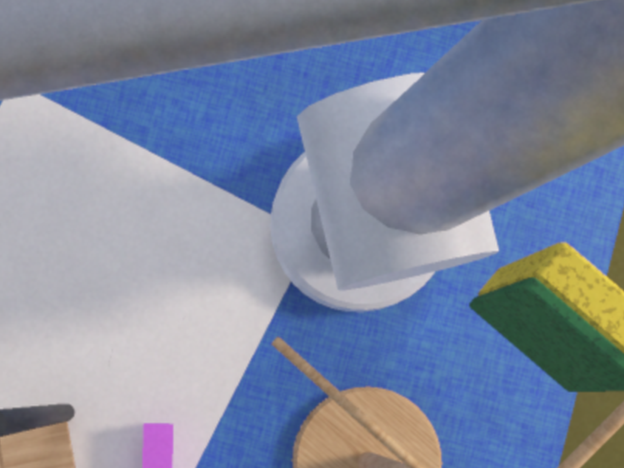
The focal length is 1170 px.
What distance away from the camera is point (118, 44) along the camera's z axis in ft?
1.008

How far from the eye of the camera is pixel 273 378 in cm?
90.3

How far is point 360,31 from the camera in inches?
12.05

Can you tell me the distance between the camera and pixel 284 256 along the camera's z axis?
0.883 m

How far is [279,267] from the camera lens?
91.5 centimetres

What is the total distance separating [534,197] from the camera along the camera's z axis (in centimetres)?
94.5

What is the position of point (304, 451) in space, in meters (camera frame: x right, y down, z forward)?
(-0.006, 0.166, 0.884)

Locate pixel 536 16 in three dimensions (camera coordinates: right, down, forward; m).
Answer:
(0.084, -0.081, 0.445)

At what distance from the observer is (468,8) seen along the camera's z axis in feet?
0.974

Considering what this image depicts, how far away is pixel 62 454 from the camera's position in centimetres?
86.6

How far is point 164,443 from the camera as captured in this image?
2.816ft
